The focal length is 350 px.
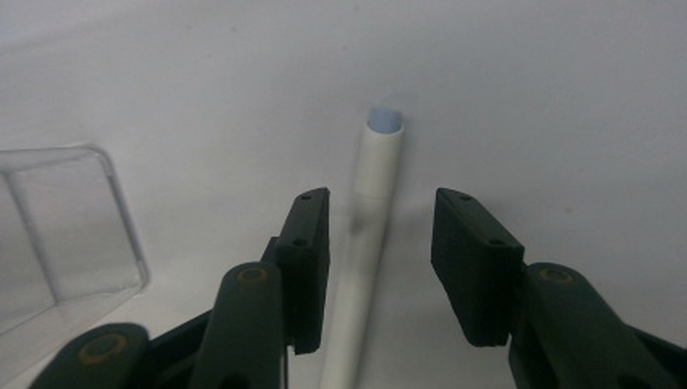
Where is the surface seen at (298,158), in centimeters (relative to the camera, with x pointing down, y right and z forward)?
(-1.3, -1.6, 12.6)

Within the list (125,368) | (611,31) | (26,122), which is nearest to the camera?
(125,368)

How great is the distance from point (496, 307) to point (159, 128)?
12.5cm

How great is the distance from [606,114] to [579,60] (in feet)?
0.064

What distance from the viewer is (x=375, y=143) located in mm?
112

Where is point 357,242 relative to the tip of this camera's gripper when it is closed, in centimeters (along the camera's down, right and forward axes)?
(1.0, -0.4, 1.2)

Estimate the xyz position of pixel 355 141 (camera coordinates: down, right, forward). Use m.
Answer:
(-0.018, 0.004, 0.123)

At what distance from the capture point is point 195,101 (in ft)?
0.416

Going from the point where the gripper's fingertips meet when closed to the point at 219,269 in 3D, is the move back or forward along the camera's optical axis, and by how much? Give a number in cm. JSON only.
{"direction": "forward", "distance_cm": 2.7}

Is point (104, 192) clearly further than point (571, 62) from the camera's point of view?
Yes

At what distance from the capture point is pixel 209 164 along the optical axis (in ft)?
0.429

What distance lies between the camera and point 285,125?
4.91 inches

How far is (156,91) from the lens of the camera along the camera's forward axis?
0.128 metres

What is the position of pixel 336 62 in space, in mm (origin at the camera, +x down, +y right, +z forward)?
(-44, -2, 118)

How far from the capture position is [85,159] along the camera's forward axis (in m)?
0.136

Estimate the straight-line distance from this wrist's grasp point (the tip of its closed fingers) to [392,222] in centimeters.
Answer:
1.8

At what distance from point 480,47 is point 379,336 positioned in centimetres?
10.9

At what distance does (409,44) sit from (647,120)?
0.260ft

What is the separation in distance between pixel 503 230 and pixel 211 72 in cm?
10.7

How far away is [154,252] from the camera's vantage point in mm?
141

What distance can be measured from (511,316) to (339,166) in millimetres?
73

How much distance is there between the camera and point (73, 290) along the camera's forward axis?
0.490 feet

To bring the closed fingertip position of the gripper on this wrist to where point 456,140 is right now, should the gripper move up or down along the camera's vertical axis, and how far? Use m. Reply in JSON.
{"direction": "up", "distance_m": 0.025}

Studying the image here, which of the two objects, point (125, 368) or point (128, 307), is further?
point (128, 307)

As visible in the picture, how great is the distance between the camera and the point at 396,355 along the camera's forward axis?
5.43 inches

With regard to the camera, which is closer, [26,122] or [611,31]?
[611,31]

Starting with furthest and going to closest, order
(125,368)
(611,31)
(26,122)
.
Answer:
1. (26,122)
2. (611,31)
3. (125,368)
